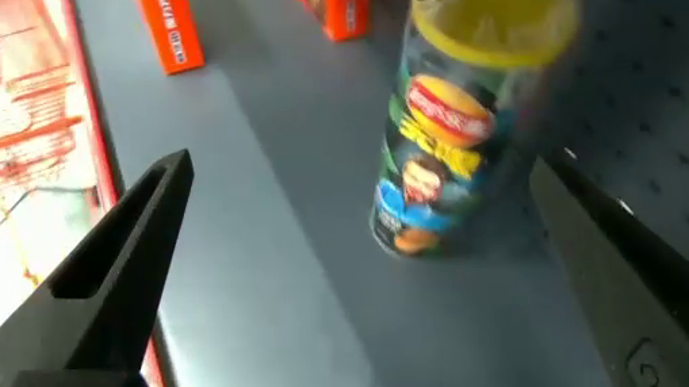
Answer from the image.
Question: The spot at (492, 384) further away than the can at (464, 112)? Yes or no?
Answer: yes

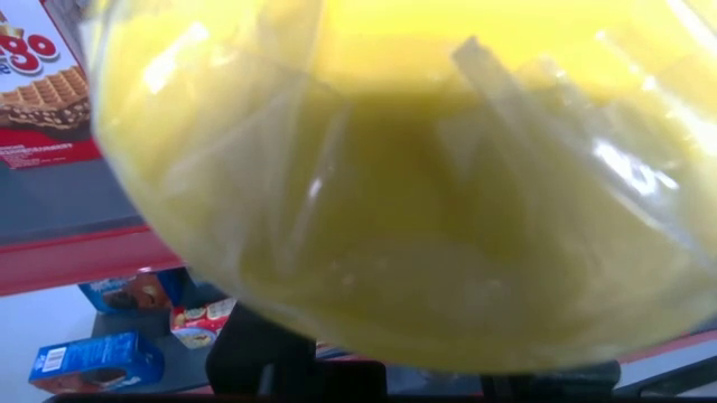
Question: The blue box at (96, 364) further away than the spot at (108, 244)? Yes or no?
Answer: yes

